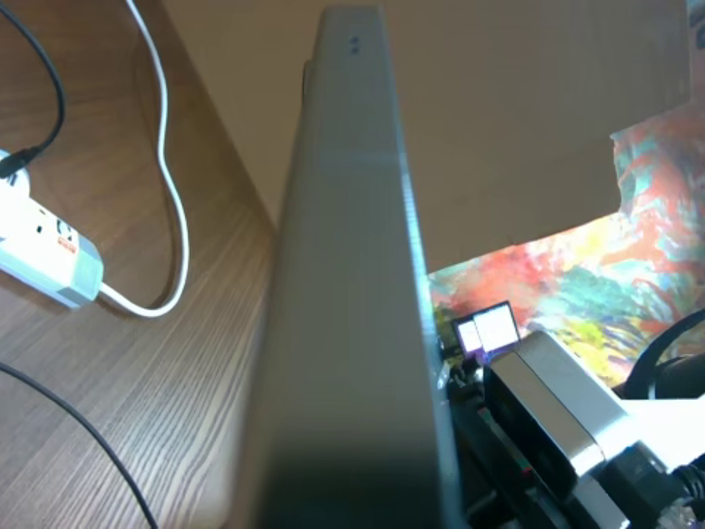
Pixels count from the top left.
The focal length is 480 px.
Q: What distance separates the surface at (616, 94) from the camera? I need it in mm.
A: I'd estimate 819 millimetres.
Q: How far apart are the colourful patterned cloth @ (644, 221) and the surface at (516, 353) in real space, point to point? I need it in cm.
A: About 280.6 centimetres, straight-line.
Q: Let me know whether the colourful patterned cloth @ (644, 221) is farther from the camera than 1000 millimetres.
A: Yes.
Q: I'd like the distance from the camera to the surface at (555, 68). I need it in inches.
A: 31.3 inches.
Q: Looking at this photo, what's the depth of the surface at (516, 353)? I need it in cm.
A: The surface at (516, 353) sits about 14.7 centimetres away.
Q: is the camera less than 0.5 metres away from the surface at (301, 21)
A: No.
